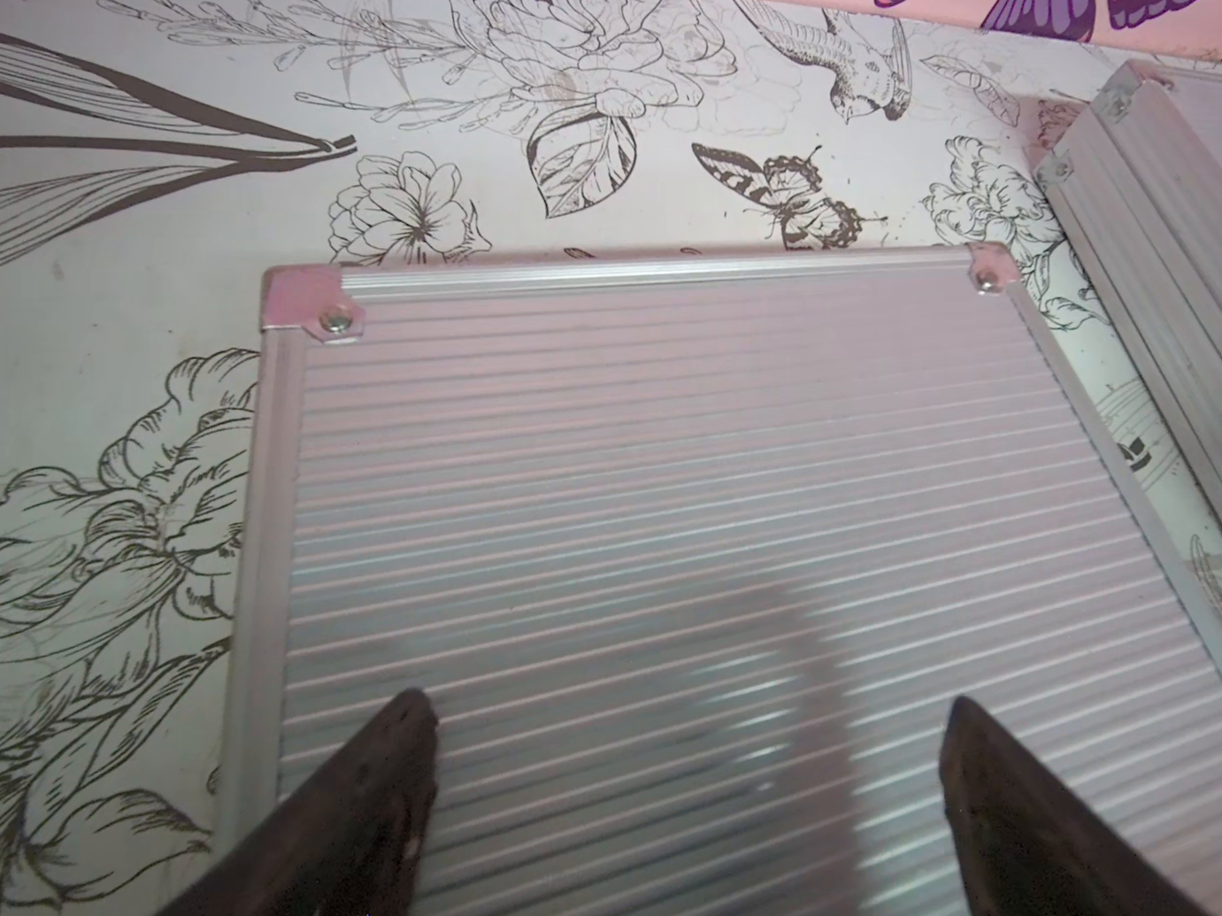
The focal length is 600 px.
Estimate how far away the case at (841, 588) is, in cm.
12.9
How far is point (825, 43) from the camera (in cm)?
33.6
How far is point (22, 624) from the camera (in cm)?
14.1
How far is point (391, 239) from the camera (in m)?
0.213
